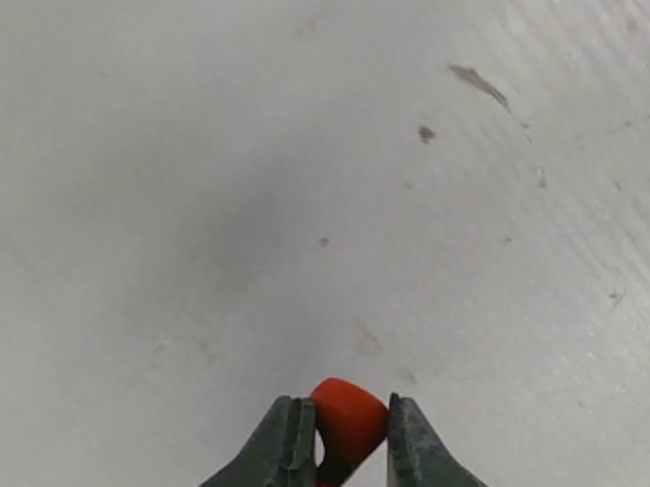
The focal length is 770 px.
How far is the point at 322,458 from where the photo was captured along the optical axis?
14.1cm

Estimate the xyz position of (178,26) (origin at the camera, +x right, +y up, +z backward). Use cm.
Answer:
(-3.4, 5.0, -18.3)

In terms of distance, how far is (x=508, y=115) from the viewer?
177 millimetres

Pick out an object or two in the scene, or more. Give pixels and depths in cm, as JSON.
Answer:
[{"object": "earbud", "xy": [353, 412], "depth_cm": 14.1}]

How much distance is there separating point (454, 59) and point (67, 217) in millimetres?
102

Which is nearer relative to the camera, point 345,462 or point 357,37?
point 345,462

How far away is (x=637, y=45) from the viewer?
17.1 cm

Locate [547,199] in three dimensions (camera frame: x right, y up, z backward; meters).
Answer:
(0.052, 0.010, -0.179)

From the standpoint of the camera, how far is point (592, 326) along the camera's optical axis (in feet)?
0.60

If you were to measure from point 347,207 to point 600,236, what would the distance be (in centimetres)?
6.0

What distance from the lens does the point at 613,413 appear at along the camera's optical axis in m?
0.19

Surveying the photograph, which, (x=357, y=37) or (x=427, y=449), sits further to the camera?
(x=357, y=37)

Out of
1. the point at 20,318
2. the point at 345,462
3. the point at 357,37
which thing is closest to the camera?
the point at 345,462

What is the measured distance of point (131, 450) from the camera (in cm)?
20.5

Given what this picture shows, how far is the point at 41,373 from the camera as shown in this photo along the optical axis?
0.20 metres

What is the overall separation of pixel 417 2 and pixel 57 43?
8.5cm

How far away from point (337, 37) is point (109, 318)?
3.55 inches

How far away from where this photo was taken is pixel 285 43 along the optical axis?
0.593 ft
